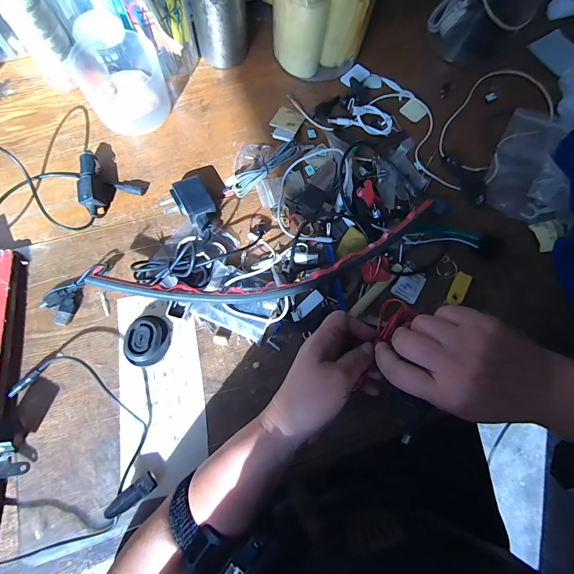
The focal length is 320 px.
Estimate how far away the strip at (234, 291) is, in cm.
34.7
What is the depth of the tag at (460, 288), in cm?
36.5
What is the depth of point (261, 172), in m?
0.387
